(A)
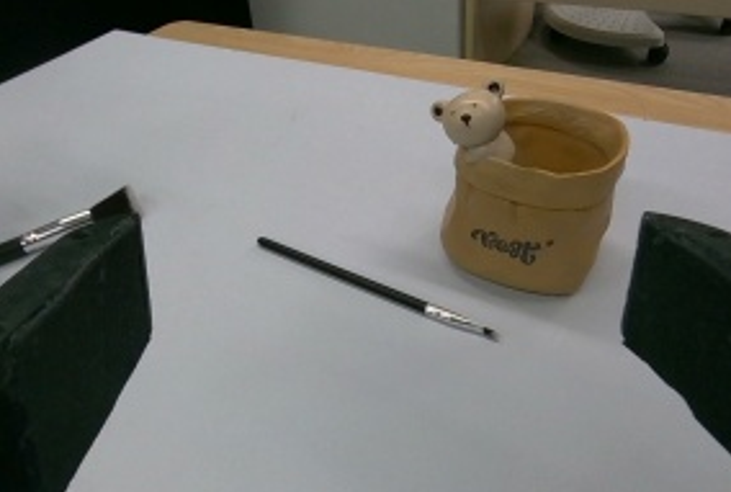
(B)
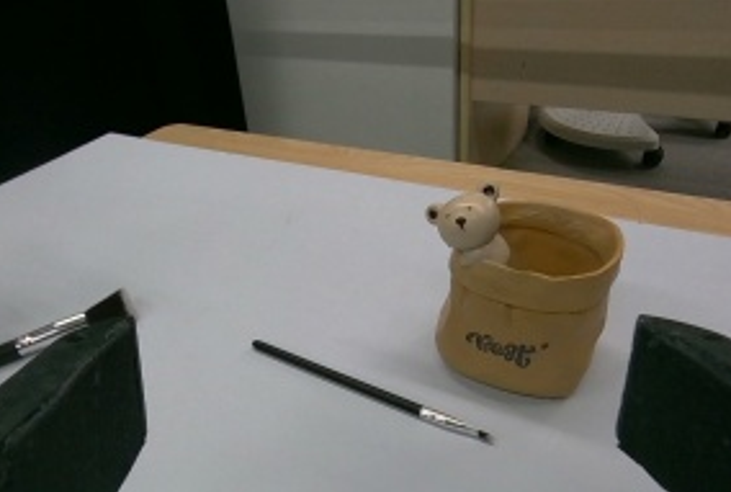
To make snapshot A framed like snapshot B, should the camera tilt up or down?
up
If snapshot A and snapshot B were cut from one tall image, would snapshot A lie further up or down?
down
